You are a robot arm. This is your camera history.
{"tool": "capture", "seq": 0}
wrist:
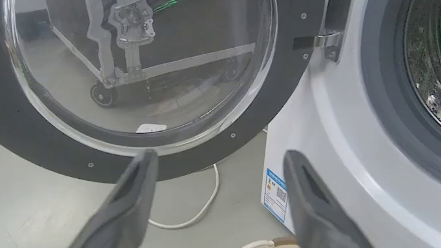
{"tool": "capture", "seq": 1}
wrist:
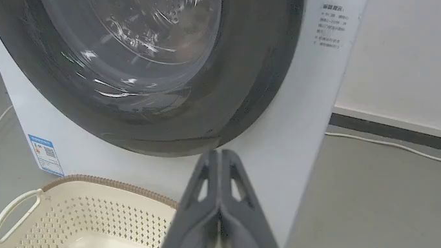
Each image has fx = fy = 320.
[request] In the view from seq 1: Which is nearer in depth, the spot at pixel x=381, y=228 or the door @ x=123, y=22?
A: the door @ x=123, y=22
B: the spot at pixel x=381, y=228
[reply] A
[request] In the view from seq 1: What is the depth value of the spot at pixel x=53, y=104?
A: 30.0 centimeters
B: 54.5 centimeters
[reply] B
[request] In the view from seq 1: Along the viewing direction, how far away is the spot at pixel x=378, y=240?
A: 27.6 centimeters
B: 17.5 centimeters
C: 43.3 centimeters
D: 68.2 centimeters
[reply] D
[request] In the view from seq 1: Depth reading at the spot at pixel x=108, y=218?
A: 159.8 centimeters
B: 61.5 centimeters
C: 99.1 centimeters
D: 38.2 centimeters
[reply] B
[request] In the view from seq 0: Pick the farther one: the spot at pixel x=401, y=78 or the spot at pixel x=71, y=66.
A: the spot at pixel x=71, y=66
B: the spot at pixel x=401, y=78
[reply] B
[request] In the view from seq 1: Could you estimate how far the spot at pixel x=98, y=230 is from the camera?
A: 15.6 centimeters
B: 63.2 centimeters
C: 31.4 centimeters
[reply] B
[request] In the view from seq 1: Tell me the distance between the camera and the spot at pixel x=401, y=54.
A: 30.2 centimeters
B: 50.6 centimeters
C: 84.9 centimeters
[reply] C
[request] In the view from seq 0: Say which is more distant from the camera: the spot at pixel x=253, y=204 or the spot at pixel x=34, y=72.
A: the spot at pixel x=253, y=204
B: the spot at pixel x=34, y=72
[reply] A
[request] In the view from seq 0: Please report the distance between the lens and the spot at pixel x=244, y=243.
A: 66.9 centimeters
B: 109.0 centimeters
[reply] A
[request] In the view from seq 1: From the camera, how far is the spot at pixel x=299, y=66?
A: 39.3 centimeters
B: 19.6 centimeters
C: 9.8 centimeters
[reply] A
